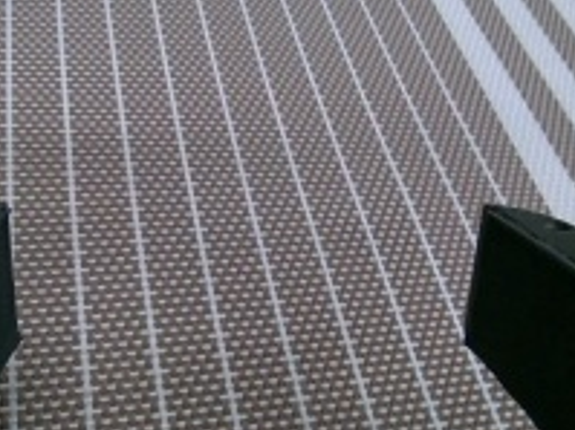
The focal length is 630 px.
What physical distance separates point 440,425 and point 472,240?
0.150 feet

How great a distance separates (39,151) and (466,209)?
100 mm

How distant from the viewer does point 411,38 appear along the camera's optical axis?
18.7cm

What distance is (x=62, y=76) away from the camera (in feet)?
0.470

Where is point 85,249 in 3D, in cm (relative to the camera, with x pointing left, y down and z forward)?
(4.1, 0.7, 12.1)

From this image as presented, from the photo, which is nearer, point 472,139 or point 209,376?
point 209,376

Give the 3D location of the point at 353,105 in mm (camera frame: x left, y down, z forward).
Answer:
(-16, -28, 165)

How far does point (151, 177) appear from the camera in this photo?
0.443 ft

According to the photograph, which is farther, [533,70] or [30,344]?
[533,70]

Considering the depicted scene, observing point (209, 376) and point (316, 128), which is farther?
point (316, 128)

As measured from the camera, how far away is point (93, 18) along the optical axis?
0.156m

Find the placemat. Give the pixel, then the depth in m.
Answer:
[226,148], 0.145 m

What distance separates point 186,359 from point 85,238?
0.105ft

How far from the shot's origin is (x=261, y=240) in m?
0.134

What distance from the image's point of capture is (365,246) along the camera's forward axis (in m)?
0.141

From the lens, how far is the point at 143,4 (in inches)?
6.48

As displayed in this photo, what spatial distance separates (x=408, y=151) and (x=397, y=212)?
0.065 ft

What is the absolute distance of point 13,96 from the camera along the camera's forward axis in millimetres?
136
